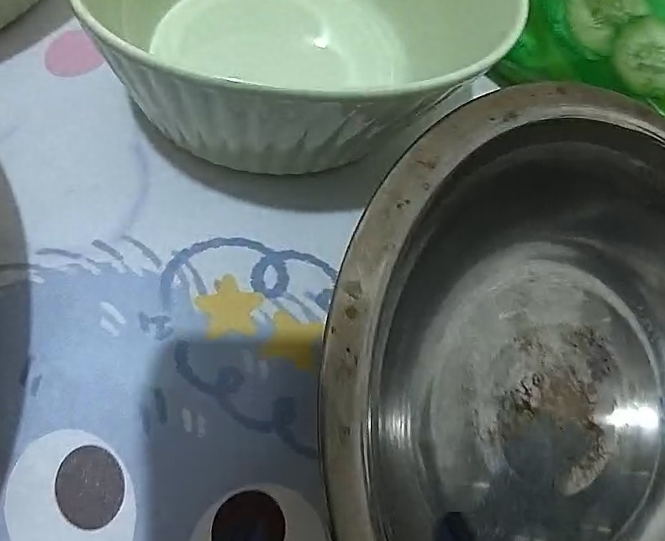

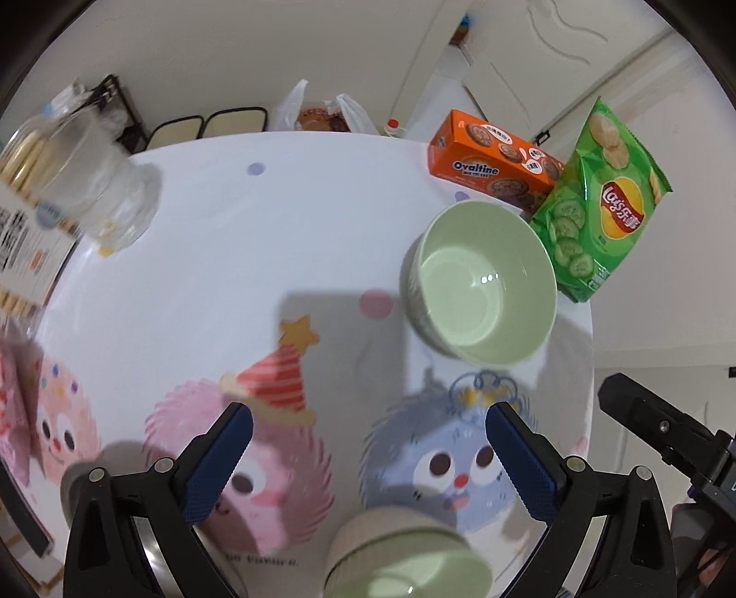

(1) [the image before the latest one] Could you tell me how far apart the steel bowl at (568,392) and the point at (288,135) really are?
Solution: 4.7 in
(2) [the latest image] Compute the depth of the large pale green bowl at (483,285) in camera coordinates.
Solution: 9.2 in
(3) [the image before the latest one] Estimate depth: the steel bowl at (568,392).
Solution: 6.2 in
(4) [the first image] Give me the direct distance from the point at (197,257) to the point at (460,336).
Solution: 3.2 in
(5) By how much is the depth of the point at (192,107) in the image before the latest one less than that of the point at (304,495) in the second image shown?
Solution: 3.1 in
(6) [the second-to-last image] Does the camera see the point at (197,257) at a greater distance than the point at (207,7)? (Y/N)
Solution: N
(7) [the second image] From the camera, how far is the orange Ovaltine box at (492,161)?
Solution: 7.8 in
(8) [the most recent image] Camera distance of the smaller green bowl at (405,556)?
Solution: 4.5 in
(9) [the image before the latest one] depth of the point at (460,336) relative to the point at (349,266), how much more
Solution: 2.2 in
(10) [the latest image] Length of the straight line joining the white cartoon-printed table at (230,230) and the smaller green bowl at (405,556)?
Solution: 9.9 in
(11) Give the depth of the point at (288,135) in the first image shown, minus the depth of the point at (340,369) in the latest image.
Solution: -3.4 in
